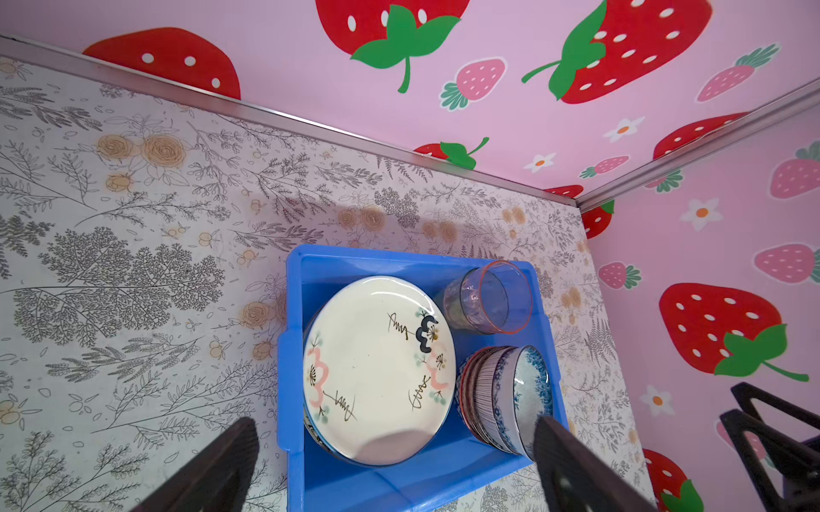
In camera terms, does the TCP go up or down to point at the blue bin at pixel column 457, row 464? down
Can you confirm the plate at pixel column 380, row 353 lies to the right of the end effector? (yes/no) no
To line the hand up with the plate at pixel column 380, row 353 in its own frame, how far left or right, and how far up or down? left 2 cm, then down 16 cm
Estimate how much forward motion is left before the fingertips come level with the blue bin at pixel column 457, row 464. 14 cm
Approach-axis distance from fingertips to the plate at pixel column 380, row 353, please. 21 cm
